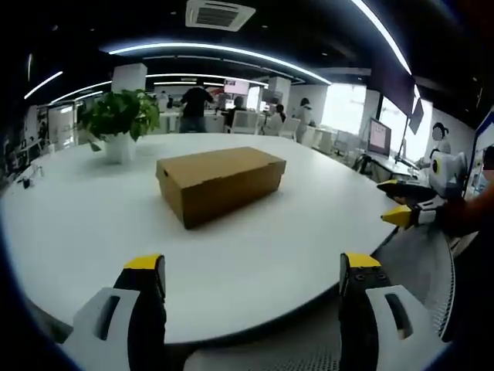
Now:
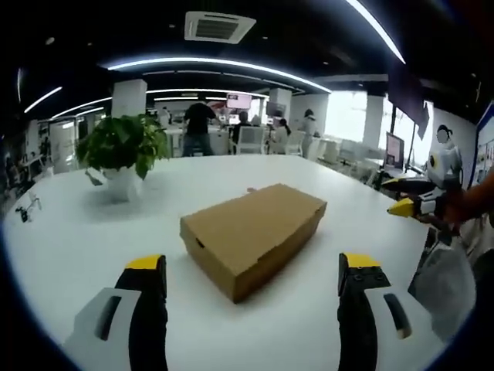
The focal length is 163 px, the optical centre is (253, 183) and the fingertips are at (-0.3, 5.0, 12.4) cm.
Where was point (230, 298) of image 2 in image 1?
[183, 223]
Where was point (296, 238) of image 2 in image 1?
[247, 182]
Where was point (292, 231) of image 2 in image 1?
[238, 171]
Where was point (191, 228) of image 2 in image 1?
[163, 165]
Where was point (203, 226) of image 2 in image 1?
[172, 164]
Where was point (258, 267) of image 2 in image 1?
[208, 195]
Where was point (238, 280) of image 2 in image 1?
[185, 196]
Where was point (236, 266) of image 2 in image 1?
[185, 184]
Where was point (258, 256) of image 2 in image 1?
[203, 180]
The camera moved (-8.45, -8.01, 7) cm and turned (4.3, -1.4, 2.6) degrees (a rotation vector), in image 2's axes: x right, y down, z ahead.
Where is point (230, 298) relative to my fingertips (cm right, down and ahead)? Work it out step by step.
Match in image 1: (183, 223)
Lens distortion: too large to triangulate
Depth ≈ 20.8 cm
Right of the camera ≈ -3.6 cm
Down from the camera ≈ 18.0 cm
Offset = (right, down, depth) − fingertips = (-3.6, 18.0, 20.8) − (-0.3, 5.0, 12.4) = (-3.3, 13.0, 8.4) cm
Would closing now pinch that exact spot? no
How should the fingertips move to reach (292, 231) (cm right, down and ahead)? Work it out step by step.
Match in image 1: (238, 171)
Lens distortion: small
Without the rotation = (238, 171) rotated by (-4.3, 1.4, -2.6) degrees = (242, 184)
Parallax in x = 242 − 292 = -50 px
Pixels from centre = 242 − 253 = -11 px
Depth = (focal length × move right − pixels from centre × move ahead) ÷ parallax = (163 × (-8.45) − (-11) × 7) ÷ (-50) = (-1377.35 − (-77)) ÷ (-50) = -1300.35 ÷ (-50) = 26.0 cm
Right of the camera ≈ 6.5 cm
Down from the camera ≈ 8.0 cm
Offset = (right, down, depth) − fingertips = (6.5, 8.0, 26.0) − (-0.3, 5.0, 12.4) = (6.8, 3.0, 13.6) cm
Would closing now pinch that exact spot? no
